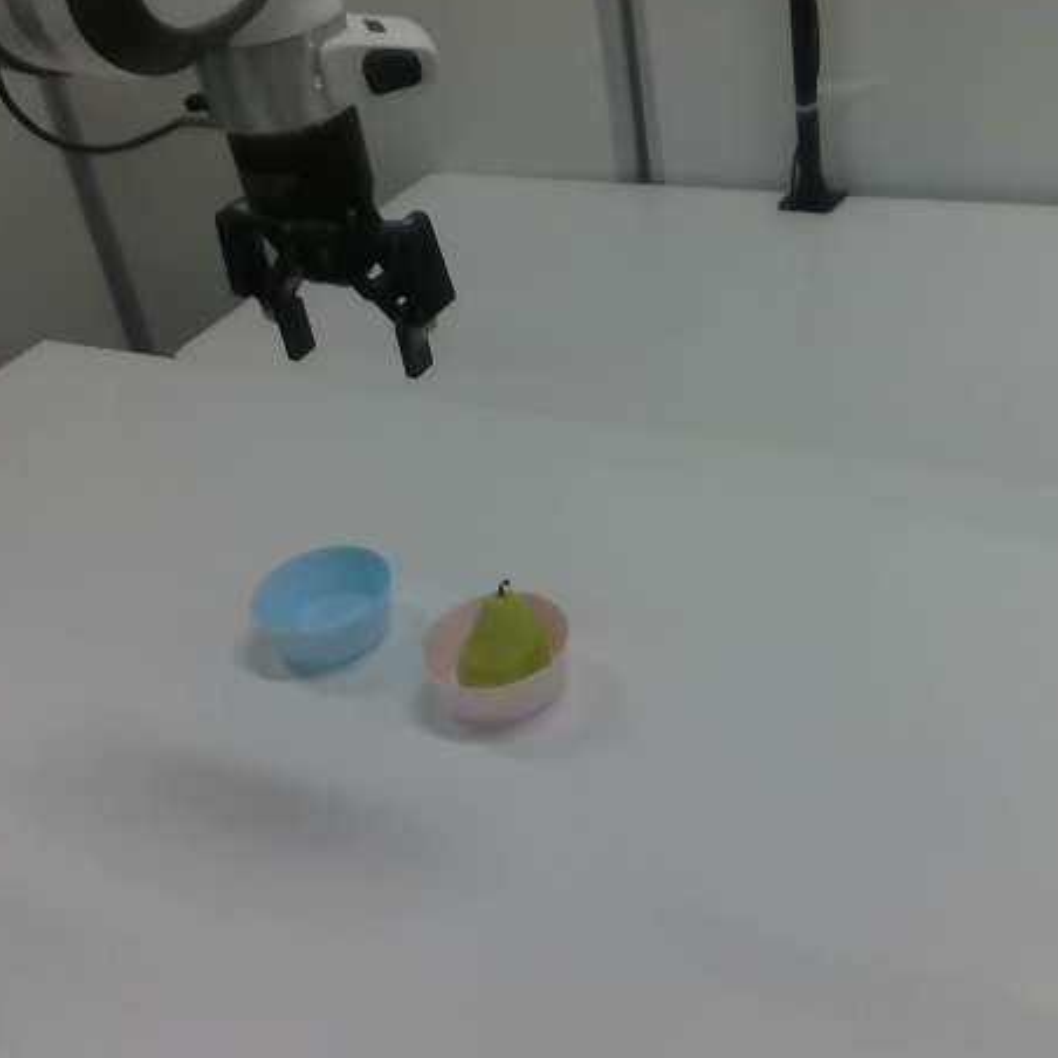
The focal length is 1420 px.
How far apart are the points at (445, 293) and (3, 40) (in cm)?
27.1
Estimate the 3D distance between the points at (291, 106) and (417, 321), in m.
0.148
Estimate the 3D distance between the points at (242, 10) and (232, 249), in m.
0.204
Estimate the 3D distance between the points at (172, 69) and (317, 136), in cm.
11.1
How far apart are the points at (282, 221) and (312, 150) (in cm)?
4.7
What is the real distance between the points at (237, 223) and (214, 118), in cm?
9.3
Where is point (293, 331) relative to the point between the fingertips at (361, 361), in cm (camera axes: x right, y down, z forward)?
-4.4, -2.0, 0.4
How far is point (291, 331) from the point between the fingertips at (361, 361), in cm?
4.9
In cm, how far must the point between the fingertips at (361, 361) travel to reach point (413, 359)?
5.1
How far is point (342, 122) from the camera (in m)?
0.804
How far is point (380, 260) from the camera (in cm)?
86.3
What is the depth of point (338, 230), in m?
0.832
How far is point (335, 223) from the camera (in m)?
0.830
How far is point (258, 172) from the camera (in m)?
0.796
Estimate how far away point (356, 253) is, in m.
0.836
